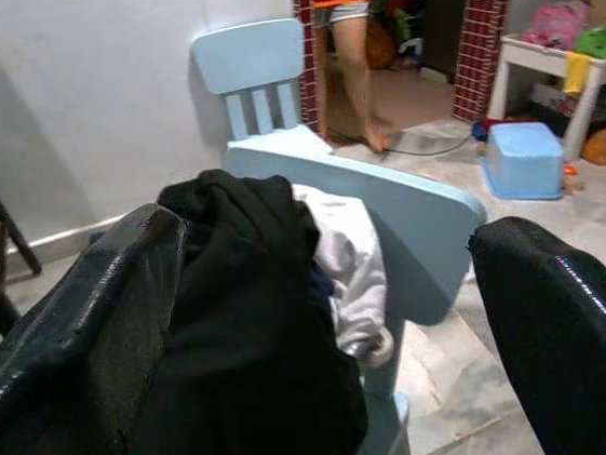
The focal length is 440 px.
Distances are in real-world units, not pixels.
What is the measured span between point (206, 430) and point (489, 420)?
0.856 metres

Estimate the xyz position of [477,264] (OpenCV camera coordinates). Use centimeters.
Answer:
(4.0, 0.8, 10.0)

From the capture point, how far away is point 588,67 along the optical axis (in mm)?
1594

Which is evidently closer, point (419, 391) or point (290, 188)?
point (290, 188)

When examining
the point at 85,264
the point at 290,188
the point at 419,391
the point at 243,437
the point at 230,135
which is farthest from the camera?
the point at 230,135

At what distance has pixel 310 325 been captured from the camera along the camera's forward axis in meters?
0.304

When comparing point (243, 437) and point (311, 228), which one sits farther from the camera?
point (311, 228)

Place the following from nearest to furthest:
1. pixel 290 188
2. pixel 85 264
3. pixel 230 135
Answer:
pixel 85 264, pixel 290 188, pixel 230 135

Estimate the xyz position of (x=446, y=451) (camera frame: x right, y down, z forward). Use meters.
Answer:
(0.293, 0.457, 0.902)

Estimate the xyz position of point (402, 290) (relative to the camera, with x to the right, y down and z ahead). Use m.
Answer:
(0.125, 0.079, 0.555)

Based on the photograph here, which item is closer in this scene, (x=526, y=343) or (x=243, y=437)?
(x=526, y=343)

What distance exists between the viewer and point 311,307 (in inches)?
12.29

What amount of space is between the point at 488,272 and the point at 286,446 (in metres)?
0.251

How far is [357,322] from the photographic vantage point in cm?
40.4

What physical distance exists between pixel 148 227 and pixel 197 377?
0.232m

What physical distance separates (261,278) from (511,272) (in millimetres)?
234

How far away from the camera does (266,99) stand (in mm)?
1482

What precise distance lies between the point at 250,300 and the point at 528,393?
234 mm

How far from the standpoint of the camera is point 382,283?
450 mm

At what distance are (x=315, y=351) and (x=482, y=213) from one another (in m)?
0.266

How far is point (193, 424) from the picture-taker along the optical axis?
28.6 cm

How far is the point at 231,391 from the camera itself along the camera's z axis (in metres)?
0.288

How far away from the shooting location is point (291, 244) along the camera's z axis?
0.324 metres
